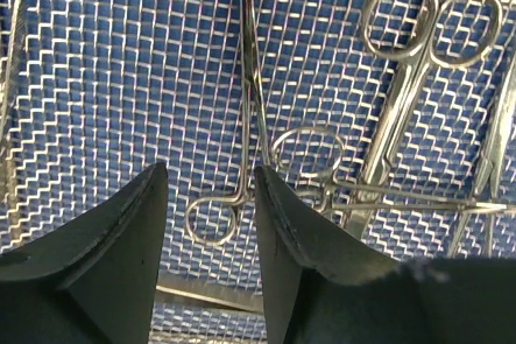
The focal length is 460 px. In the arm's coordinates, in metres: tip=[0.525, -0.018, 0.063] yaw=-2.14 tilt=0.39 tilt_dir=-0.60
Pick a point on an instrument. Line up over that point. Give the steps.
Instrument: at (508, 95)
Spot straight below the gripper: (216, 118)
Gap right in the image: about 0.111 m
Gap up in the image: about 0.013 m
Image right, in the arm's axes = (cos(yaw), sin(yaw)) = (cos(-2.14), sin(-2.14)) = (-0.539, -0.842)
Image up, in the arm's axes = (-sin(yaw), cos(yaw)) = (0.842, -0.539)
Move = gap right * image right + gap up * image up = 0.111 * (-0.539, -0.842) + 0.013 * (0.842, -0.539) = (-0.049, -0.100) m
Target = tip + move = (0.525, -0.018) + (-0.049, -0.100) = (0.476, -0.118) m
Distance to move = sqrt((-0.049)^2 + (-0.100)^2) = 0.111 m
Lined up to begin with (within 0.02 m)? 0.111 >= 0.02, so no
